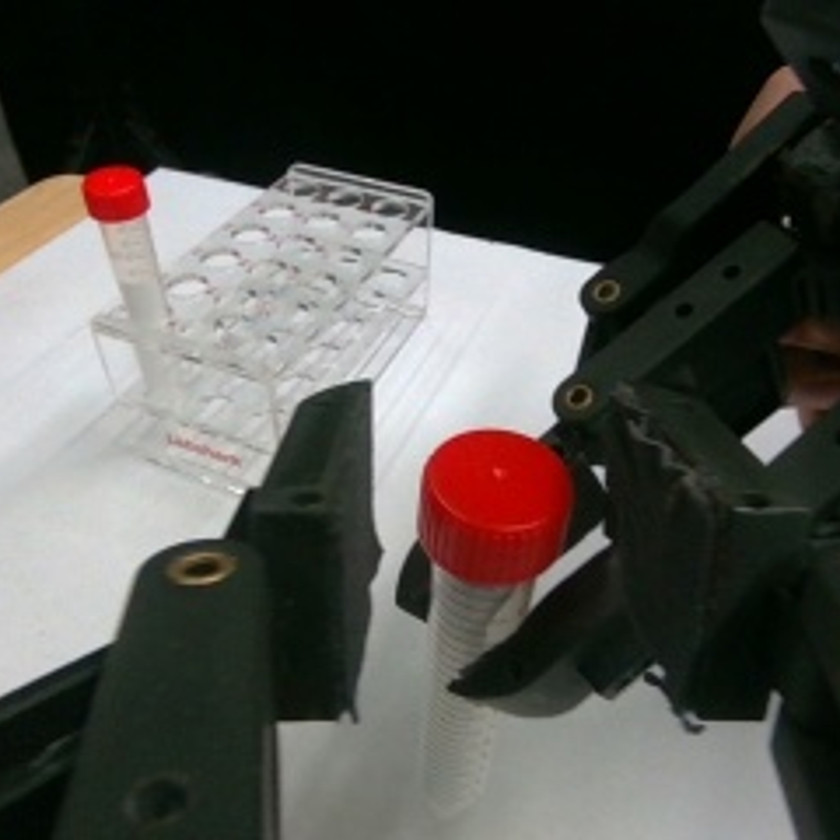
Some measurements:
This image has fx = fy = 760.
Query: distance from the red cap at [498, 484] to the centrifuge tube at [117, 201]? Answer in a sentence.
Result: The segment joining the red cap at [498, 484] and the centrifuge tube at [117, 201] has a length of 20.9 cm.
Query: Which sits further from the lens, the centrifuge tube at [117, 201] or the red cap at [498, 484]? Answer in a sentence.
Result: In terms of distance to the camera, between the red cap at [498, 484] and the centrifuge tube at [117, 201] the larger belongs to the centrifuge tube.
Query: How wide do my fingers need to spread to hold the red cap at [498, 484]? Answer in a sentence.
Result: From the image, the width of the red cap at [498, 484] is estimated at 1.9 cm.
